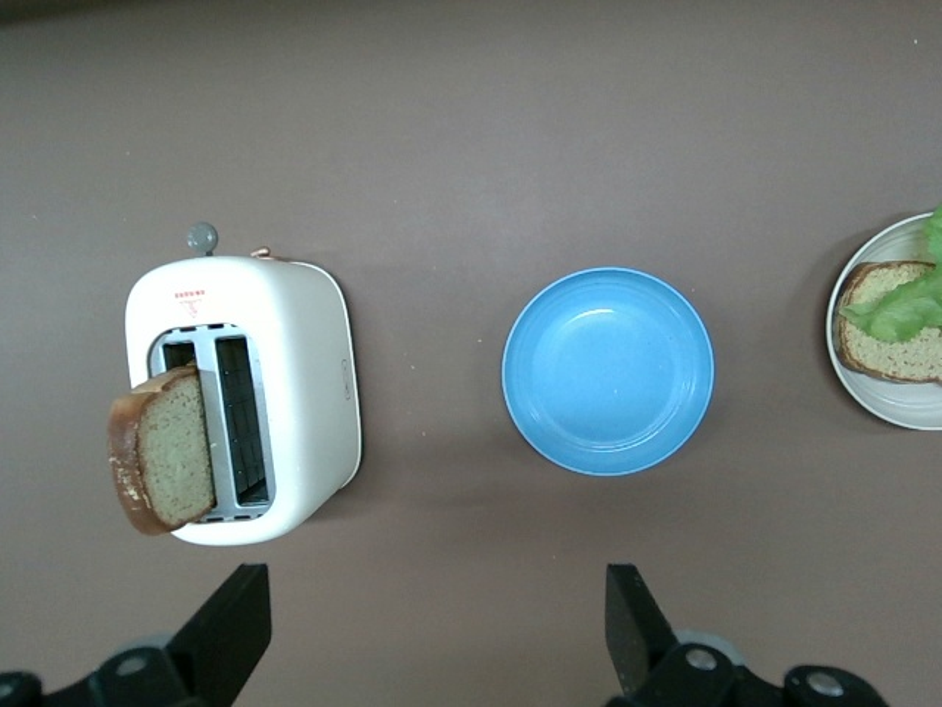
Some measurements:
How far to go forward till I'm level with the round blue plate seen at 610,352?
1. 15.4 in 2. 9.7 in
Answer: 1
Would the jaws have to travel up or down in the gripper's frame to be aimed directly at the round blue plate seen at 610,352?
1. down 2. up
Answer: 2
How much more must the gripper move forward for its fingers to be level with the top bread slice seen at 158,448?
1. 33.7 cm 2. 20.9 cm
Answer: 2
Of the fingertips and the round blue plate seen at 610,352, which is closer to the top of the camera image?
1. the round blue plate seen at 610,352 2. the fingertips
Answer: 1
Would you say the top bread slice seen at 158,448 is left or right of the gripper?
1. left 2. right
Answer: 1
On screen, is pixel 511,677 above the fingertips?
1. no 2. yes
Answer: 1
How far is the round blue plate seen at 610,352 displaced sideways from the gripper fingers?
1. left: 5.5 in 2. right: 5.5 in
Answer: 2
